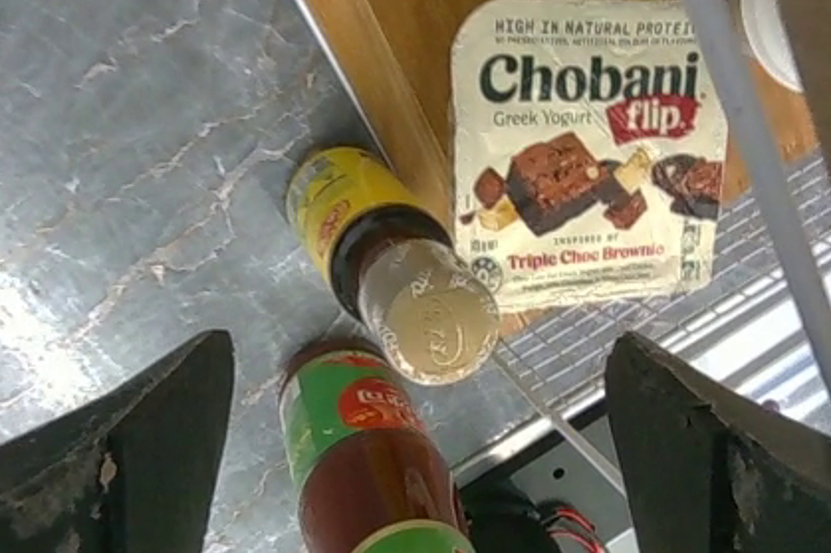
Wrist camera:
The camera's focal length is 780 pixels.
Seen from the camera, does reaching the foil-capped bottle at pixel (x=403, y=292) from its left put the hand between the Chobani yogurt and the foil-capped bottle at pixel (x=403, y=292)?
No.
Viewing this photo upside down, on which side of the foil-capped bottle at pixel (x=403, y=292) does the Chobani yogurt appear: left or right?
Left.
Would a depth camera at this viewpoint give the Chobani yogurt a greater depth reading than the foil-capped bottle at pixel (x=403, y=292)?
Yes.
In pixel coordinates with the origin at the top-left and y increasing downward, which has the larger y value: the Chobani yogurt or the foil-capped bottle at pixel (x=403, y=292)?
The foil-capped bottle.
